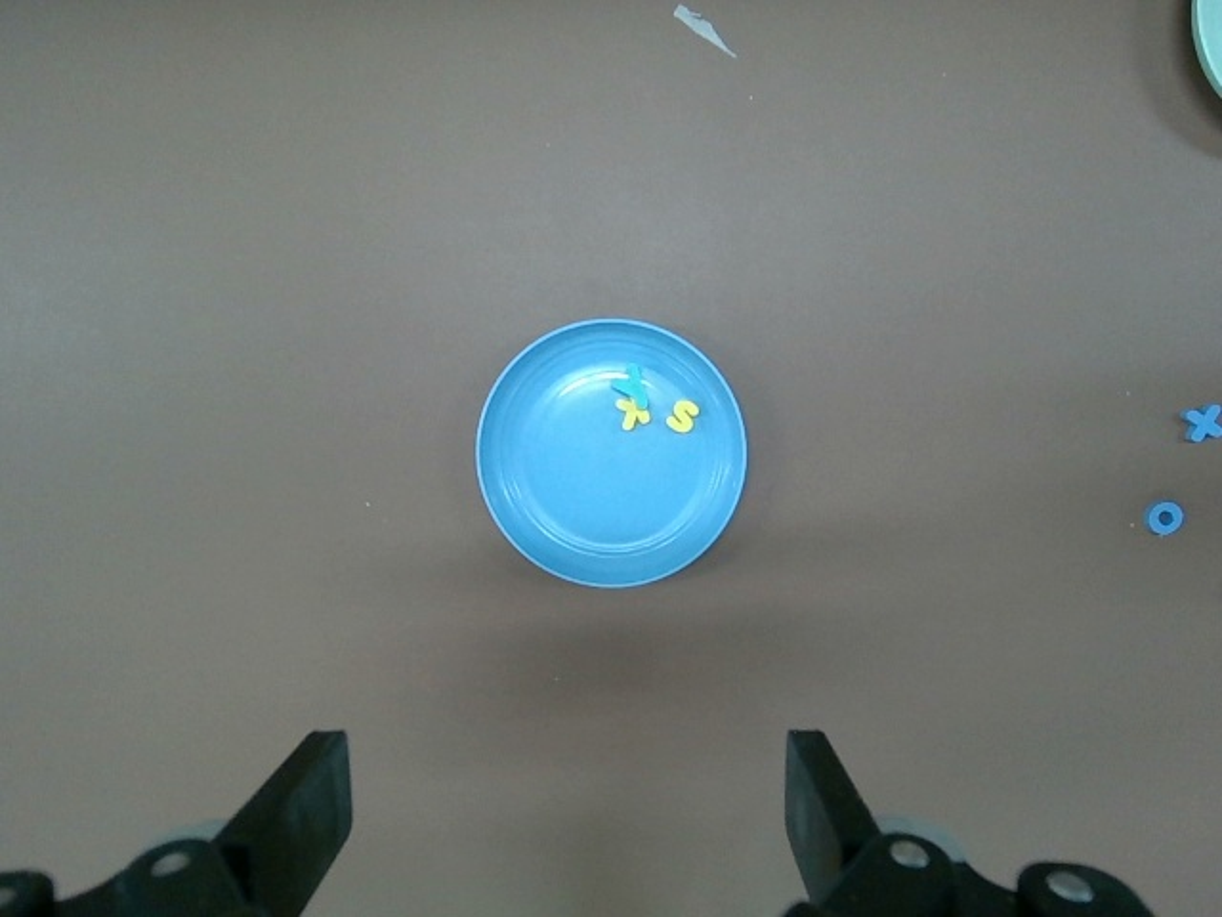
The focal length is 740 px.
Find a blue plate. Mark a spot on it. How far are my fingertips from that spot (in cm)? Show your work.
Where the fingertips would meet: at (570, 746), depth ≈ 16.4 cm
Blue plate: at (608, 505), depth ≈ 56.1 cm
Ahead = object depth − fingertip depth = 56.1 − 16.4 = 39.7 cm
Right of the fingertips ≈ 0.4 cm
Down from the fingertips ≈ -3.3 cm
Distance = √(ahead² + right² + down²) = √(39.7² + 0.4² + (-3.3)²) = 39.8 cm
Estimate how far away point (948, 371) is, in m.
0.549
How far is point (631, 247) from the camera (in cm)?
54.7
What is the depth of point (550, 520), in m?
0.563
